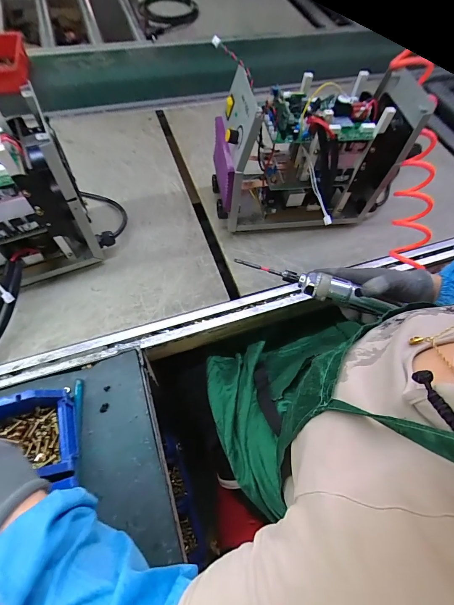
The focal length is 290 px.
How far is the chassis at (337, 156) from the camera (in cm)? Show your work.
Endpoints: (215, 117), (430, 117)
Physical size ≈ 39.4 cm
Size in pixels = 430 - 215 = 215 px
Distance = focal length * physical size / size in pixels = 290 * 39.4 / 215 = 53.1 cm
